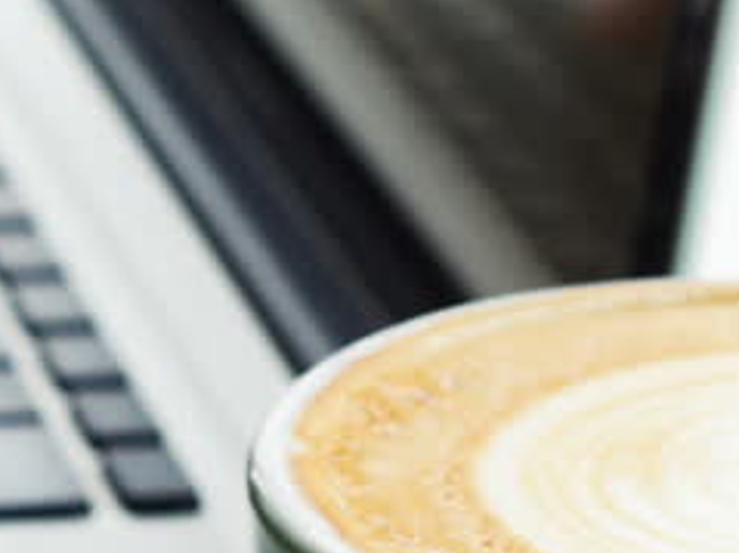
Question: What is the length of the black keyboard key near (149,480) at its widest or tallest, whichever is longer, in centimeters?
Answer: 1.7 cm

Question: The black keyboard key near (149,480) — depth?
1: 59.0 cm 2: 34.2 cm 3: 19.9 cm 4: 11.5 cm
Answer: 1: 59.0 cm

